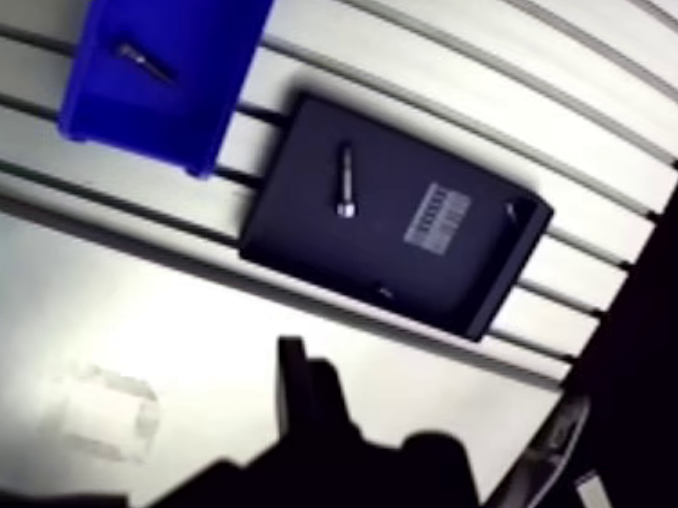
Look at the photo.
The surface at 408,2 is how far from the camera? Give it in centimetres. 46.2
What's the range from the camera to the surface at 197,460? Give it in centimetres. 58.7
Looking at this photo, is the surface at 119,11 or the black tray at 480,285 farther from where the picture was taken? black tray at 480,285
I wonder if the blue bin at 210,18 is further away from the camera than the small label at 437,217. No
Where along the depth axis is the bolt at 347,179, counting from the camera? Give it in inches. 19.4
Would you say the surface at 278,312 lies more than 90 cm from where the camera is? No
